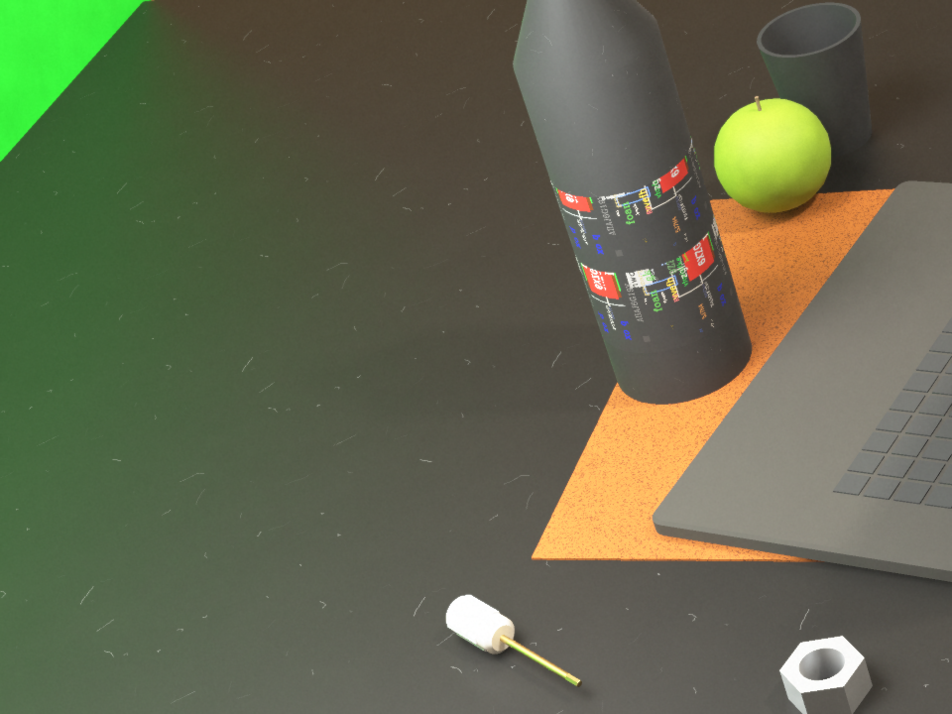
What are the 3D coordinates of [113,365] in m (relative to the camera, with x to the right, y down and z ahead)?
(-0.259, 0.006, 1.831)

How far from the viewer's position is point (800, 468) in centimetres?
147.4

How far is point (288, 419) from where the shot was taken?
1.704 metres

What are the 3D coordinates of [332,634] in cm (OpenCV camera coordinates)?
(-8.4, 16.2, 150.1)

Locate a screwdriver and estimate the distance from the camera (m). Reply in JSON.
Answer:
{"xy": [492, 632], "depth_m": 1.428}

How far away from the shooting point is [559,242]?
5.858ft

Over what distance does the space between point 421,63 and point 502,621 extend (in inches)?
29.70

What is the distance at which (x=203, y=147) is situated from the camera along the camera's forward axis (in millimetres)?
2072

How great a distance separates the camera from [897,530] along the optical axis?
1404mm

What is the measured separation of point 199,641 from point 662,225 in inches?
14.61

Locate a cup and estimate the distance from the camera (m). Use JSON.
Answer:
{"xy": [822, 68], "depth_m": 1.721}

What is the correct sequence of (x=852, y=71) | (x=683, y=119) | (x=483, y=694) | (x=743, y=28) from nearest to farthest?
1. (x=483, y=694)
2. (x=683, y=119)
3. (x=852, y=71)
4. (x=743, y=28)

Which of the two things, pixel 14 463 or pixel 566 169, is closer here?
pixel 566 169

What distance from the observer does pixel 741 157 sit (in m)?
1.690

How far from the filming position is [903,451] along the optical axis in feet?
4.780

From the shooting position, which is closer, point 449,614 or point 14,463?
point 449,614

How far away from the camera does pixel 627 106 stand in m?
1.472

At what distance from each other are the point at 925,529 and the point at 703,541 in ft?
0.435

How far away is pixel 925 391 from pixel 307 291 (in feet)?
1.690
